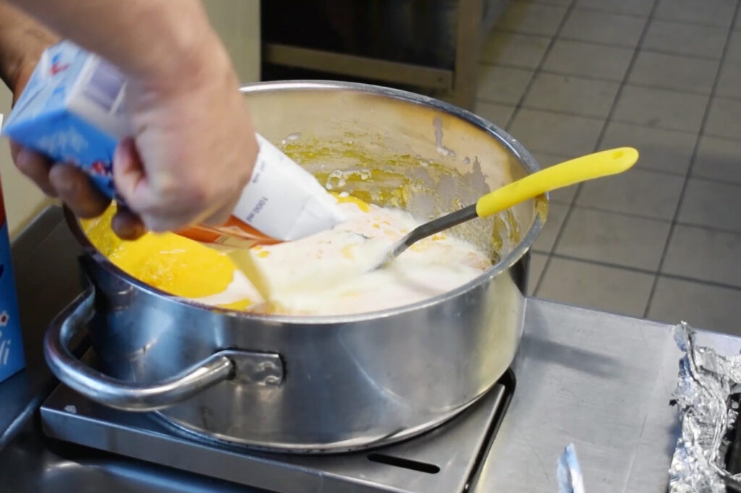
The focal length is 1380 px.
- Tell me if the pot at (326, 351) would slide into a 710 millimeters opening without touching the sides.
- yes
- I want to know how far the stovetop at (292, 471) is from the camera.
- 1037 millimeters
